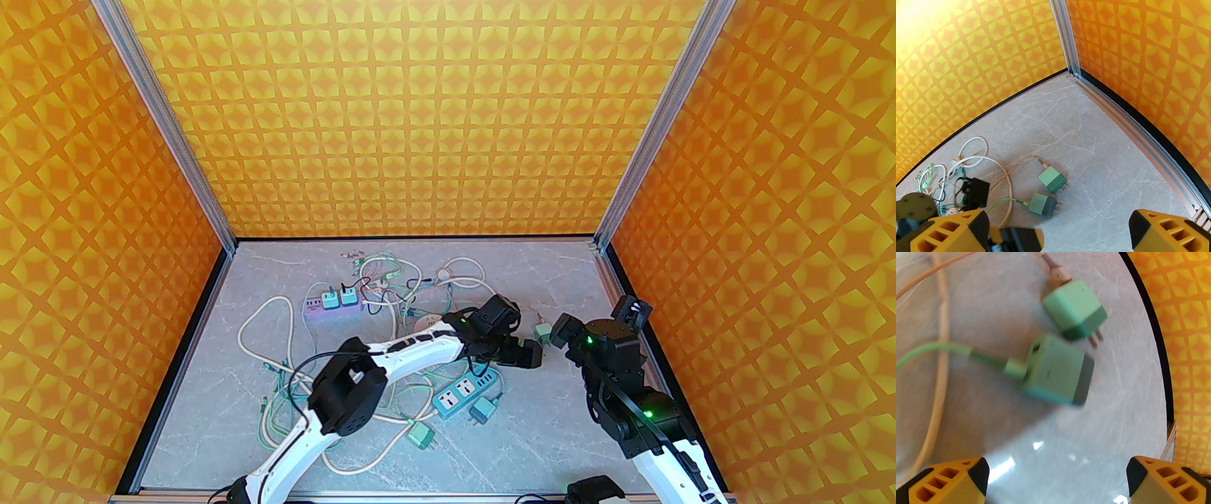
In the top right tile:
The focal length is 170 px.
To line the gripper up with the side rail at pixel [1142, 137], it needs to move 215 millimeters to the right.
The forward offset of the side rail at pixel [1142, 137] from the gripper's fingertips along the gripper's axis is 271 millimeters.
